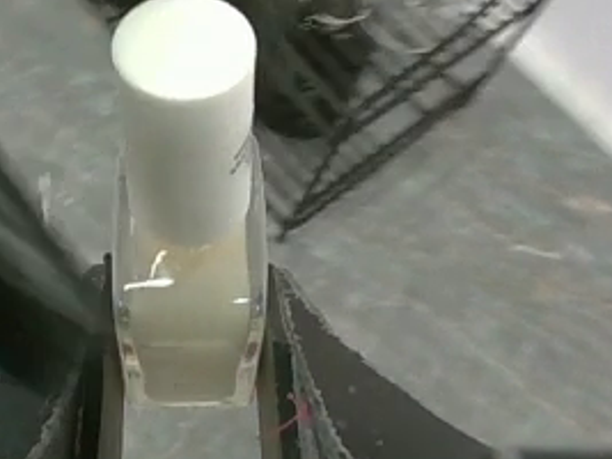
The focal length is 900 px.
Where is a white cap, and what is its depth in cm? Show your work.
Position in the image: (182, 47)
Endpoints: (122, 119), (250, 119)
Size in pixels = 250 − 122 = 128 px
True size ≈ 1.4 cm
Depth = focal length × true size ÷ size in pixels = 900 × 1.4 ÷ 128 = 9.8 cm
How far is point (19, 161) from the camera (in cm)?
63.2
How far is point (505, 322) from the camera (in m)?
0.629
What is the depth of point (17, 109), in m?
0.651
